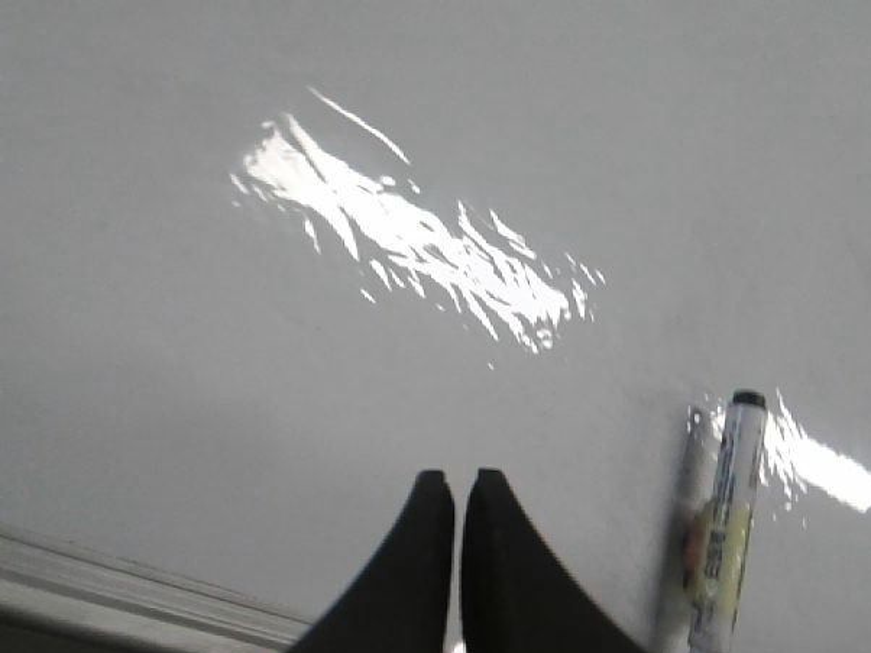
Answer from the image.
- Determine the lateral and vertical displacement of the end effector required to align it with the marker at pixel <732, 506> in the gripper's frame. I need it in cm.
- Right by 10.8 cm and down by 9.6 cm.
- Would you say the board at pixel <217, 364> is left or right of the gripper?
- Left.
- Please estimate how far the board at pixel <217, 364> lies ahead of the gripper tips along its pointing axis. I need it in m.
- 0.089 m.
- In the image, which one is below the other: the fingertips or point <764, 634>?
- Point <764, 634>.
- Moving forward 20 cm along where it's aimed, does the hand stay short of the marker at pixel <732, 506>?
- No.
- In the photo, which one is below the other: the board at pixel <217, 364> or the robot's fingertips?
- The robot's fingertips.
